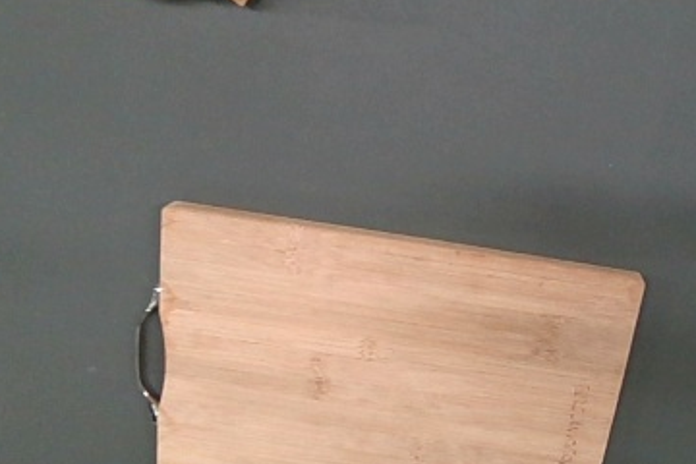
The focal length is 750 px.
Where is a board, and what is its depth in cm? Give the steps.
Location: (366, 379)
Edges: (167, 351), (611, 418)
Size in the image = √((611 − 167)² + (418 − 351)²) = 449 px
Actual size ≈ 32.3 cm
Depth = focal length × actual size ÷ size in the image = 750 × 32.3 ÷ 449 = 54.0 cm
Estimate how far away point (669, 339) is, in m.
0.532
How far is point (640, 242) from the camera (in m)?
0.511
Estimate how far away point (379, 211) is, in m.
0.513
